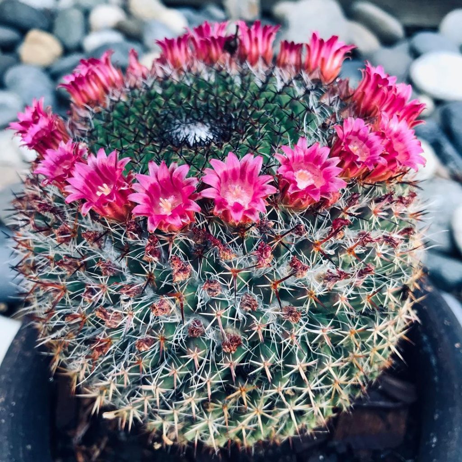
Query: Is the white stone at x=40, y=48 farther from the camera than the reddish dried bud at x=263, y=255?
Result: yes
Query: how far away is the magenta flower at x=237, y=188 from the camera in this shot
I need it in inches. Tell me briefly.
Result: Measured from the camera, the magenta flower at x=237, y=188 is 6.1 inches away.
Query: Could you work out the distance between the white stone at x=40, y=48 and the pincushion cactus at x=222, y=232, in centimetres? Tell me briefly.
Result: Going straight from the white stone at x=40, y=48 to the pincushion cactus at x=222, y=232 covers 30.3 centimetres.
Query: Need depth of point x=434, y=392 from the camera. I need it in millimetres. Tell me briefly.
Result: From where the picture was taken, point x=434, y=392 is about 206 millimetres away.
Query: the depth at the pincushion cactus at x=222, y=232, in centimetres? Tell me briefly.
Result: From the lens, the pincushion cactus at x=222, y=232 is about 16.1 centimetres away.
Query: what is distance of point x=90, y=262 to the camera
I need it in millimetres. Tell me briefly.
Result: Along the camera's viewing axis, point x=90, y=262 is 169 millimetres out.
